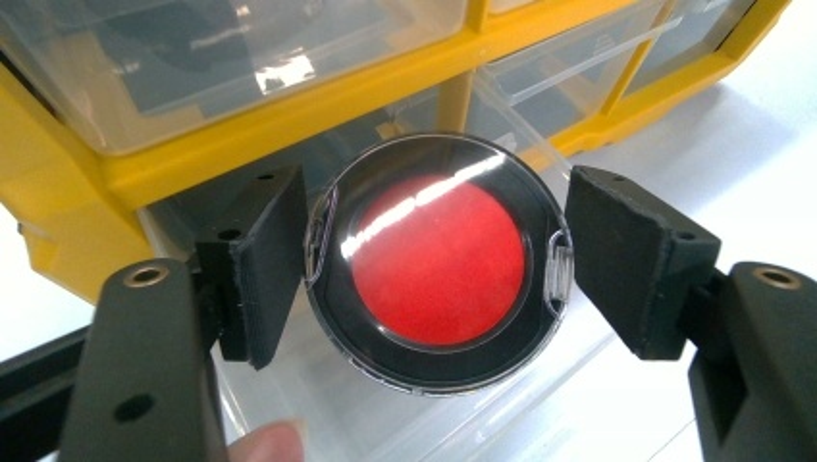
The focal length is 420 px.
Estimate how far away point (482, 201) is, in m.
0.09
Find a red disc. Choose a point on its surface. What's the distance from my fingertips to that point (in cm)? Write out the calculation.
Where the fingertips would meet: at (427, 213), depth ≈ 10.8 cm
Red disc: at (432, 247), depth ≈ 9.0 cm
Ahead = object depth - fingertip depth = 9.0 - 10.8 = -1.8 cm
Right of the fingertips ≈ 0.0 cm
Down from the fingertips ≈ 0.8 cm
Distance = √(ahead² + right² + down²) = √((-1.8)² + 0.0² + 0.8²) = 2.0 cm
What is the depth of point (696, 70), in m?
0.28
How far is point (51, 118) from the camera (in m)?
0.09
